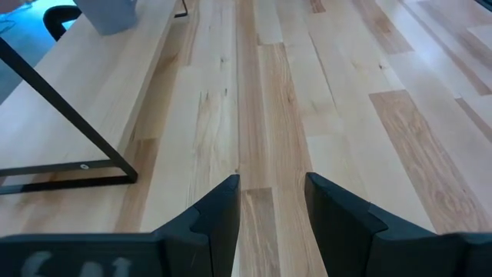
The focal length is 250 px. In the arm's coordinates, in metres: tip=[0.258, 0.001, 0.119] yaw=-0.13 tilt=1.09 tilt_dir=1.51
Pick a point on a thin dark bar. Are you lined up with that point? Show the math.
Thin dark bar: pixel (118, 161)
Spot straight below the gripper: (281, 268)
Error right in the picture ≈ -0.151 m
Error up in the picture ≈ 0.093 m
Picture right, in the arm's axes = (cos(yaw), sin(yaw)) = (cos(-0.13), sin(-0.13)) = (0.992, -0.130)
Picture up, in the arm's axes = (-sin(yaw), cos(yaw)) = (0.130, 0.992)
Move = error right × picture right + error up × picture up = -0.151 × (0.992, -0.130) + 0.093 × (0.130, 0.992) = (-0.138, 0.112) m
Target = tip + move = (0.258, 0.001) + (-0.138, 0.112) = (0.120, 0.113) m
Length of the move = √((-0.138)² + 0.112²) = 0.178 m
Lined up (within 0.02 m)? 0.178 ≥ 0.02, so no
